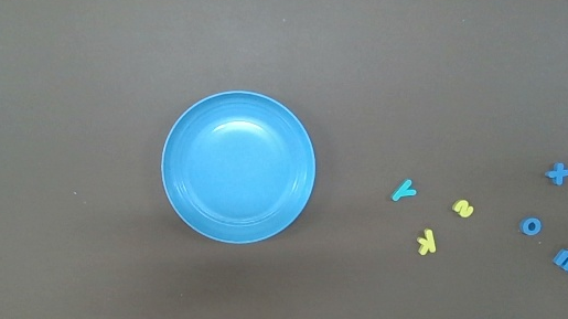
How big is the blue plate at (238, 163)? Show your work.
Real size: about 19.5 cm
Edge pixels: (162, 166), (314, 166)
Apparent size = 314 - 162 = 152 px
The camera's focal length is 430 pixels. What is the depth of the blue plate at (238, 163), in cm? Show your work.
Depth = focal length * real size / apparent size = 430 * 19.5 / 152 = 55.2 cm
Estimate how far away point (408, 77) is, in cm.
55.8
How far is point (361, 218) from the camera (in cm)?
58.5
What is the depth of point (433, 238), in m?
0.59
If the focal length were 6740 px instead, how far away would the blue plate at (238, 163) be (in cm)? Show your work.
Depth = focal length * real size / apparent size = 6740 * 19.5 / 152 = 864.7 cm
